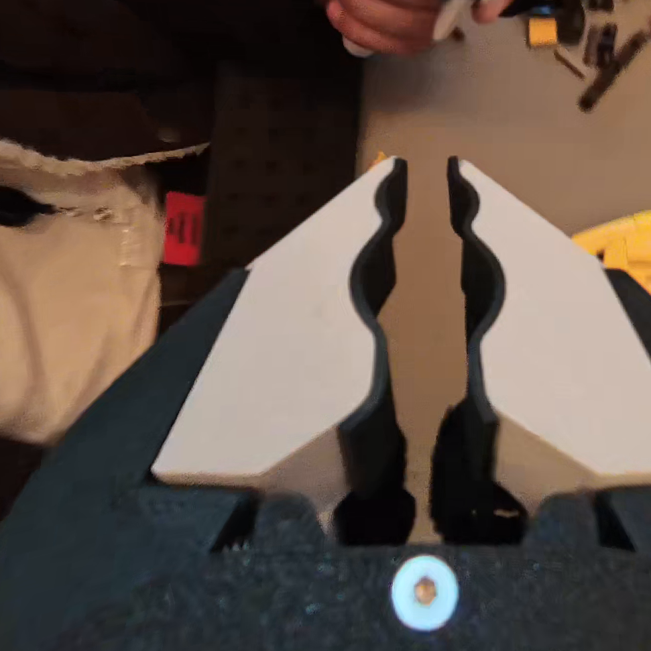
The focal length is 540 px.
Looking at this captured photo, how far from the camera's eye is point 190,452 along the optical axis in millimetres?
75

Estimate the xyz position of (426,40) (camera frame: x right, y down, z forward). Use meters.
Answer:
(0.046, -0.130, 0.224)

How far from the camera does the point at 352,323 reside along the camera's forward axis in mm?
87

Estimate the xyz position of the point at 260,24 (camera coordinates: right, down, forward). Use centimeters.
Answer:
(-3.8, -17.7, 30.5)

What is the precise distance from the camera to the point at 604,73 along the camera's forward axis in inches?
10.65

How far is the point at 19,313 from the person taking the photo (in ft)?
1.207

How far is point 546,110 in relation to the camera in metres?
0.293

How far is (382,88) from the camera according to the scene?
0.331 meters

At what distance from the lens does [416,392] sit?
344 mm

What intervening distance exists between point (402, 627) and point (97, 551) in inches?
1.32

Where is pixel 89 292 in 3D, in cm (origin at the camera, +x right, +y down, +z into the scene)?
(-15.0, -2.7, 40.0)

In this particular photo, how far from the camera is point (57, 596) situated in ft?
0.215

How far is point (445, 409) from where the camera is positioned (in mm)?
339
